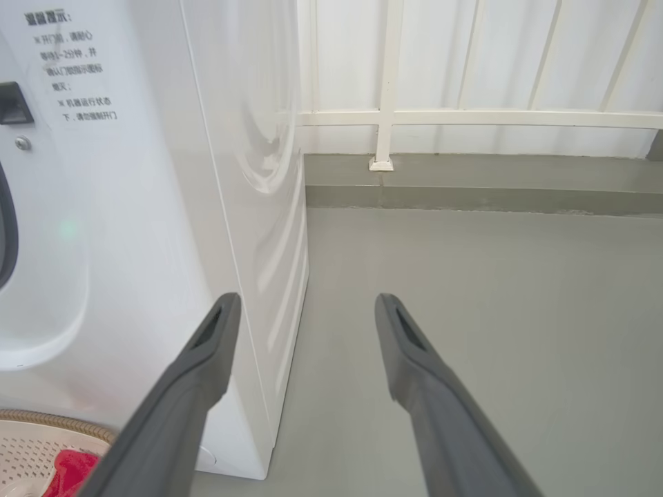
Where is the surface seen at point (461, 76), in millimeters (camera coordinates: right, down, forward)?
(388, -517, 1098)

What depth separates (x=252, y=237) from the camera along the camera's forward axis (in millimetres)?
323

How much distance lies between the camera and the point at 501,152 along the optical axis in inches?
50.15

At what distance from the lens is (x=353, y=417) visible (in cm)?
51.9

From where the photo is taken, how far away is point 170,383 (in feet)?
0.227

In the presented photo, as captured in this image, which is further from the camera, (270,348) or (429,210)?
(429,210)

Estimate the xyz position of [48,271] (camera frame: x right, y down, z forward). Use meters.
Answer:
(-0.230, 0.018, 0.248)

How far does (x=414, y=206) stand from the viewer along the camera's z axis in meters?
1.087

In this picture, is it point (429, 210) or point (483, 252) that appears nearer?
point (483, 252)

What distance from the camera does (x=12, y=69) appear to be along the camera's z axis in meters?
0.167

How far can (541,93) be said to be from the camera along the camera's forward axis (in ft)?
3.383

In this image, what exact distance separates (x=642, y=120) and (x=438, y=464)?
139.8cm

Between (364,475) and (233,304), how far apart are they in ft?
1.528

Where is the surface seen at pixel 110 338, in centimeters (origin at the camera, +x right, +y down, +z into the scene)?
(-18.4, 7.5, 25.7)

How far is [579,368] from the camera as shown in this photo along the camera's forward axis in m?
0.609

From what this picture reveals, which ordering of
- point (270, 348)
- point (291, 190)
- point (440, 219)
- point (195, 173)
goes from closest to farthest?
point (195, 173) < point (270, 348) < point (291, 190) < point (440, 219)

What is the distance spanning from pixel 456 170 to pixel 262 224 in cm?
95.6

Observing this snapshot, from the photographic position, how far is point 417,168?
1.173m

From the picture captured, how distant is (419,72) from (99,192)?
112.9cm

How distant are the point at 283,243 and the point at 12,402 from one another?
394mm

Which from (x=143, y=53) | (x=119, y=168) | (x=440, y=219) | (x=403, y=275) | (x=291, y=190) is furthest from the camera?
(x=440, y=219)

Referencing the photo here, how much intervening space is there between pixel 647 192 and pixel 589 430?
2.691ft

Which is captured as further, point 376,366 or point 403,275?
point 403,275
